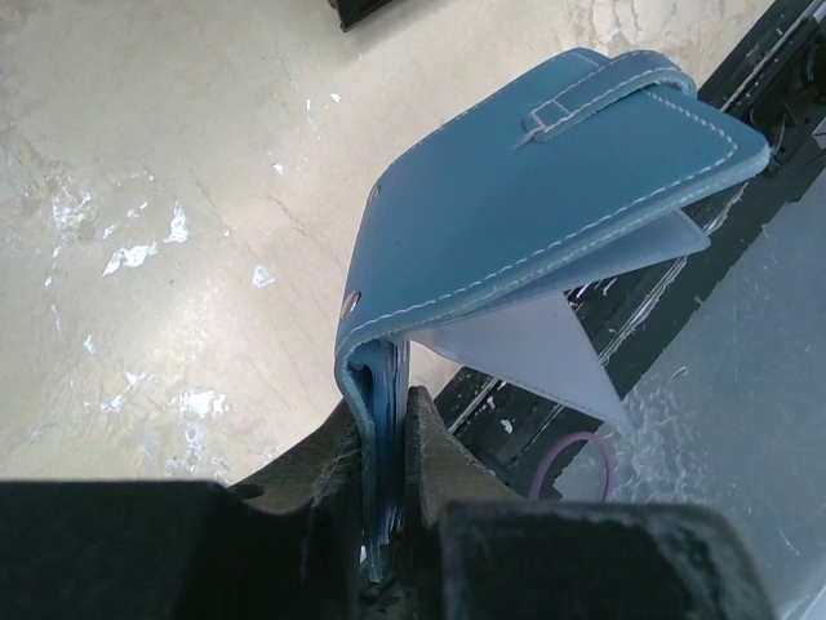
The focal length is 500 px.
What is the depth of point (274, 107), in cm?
38.1
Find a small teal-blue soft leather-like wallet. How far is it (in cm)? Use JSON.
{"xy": [555, 187], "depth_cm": 9.5}
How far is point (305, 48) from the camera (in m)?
0.381
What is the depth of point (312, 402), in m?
0.417
